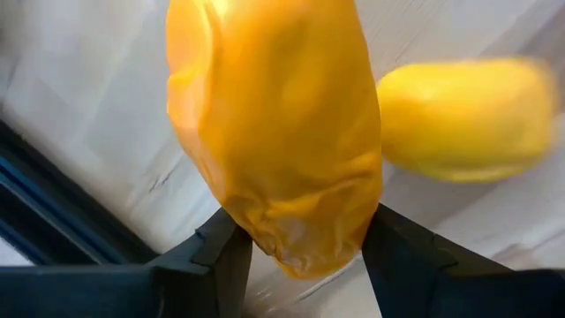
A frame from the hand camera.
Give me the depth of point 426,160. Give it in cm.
11.6
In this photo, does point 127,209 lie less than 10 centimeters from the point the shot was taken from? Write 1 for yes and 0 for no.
0
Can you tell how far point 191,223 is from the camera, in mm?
194
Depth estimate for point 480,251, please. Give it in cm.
15.5
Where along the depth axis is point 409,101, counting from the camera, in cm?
11.5
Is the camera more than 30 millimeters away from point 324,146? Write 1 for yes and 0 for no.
1
